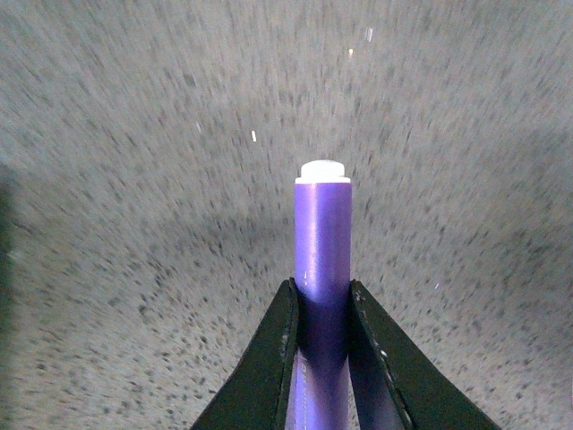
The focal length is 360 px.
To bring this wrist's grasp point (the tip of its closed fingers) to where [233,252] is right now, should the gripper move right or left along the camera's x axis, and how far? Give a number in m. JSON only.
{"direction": "left", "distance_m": 0.030}

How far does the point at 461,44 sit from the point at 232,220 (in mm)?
132

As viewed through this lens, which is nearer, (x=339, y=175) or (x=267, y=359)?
(x=267, y=359)

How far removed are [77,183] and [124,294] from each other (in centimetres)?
4.7

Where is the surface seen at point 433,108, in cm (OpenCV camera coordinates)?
(6.5, -4.9, 15.7)

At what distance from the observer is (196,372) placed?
0.437 feet

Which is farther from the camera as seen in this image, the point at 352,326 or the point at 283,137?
the point at 283,137

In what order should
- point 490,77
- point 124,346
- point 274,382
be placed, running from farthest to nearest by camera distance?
point 490,77 > point 124,346 > point 274,382

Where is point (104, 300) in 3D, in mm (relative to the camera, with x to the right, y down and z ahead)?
(-69, 30, 134)

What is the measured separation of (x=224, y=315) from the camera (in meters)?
0.137

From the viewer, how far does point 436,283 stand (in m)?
0.147

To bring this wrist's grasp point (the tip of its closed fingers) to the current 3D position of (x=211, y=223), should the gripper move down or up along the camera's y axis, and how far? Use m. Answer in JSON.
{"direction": "up", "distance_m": 0.020}

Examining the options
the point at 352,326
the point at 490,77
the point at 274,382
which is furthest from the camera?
the point at 490,77

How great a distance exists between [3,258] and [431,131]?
180 mm

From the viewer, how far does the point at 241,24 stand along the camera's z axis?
6.08 inches

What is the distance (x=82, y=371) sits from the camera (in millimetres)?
130

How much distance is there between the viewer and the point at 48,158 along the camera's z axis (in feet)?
0.457

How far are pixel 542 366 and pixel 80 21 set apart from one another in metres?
0.239

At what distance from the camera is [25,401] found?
0.416ft

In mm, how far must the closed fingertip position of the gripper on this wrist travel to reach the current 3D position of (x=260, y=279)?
43

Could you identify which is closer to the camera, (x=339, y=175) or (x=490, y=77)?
(x=339, y=175)

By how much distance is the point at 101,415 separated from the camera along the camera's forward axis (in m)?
0.129

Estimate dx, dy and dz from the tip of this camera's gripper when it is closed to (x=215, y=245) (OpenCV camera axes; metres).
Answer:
(-0.037, -0.012, 0.039)

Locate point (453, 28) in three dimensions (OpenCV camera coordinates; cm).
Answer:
(7.7, -8.9, 16.4)

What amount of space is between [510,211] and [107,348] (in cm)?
17.3

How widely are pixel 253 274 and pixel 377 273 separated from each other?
50 millimetres

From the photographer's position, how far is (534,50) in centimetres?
16.6
